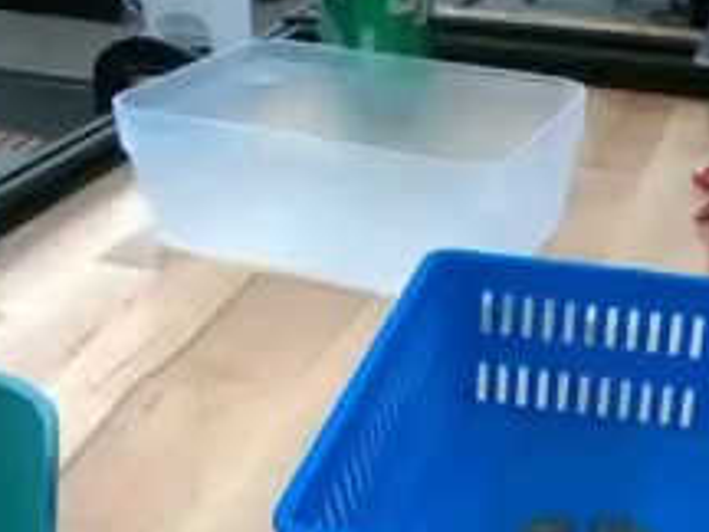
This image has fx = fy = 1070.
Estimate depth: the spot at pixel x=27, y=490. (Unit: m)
I'd estimate 0.250 m.

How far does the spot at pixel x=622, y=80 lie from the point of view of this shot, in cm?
Estimated at 71.2 cm.

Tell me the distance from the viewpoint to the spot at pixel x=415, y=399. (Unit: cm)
I'd say 32.6 cm.

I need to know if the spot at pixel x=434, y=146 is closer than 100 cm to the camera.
Yes

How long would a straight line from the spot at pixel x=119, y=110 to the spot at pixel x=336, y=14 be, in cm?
I'd say 17.6 cm.

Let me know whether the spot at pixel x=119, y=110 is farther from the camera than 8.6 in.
Yes

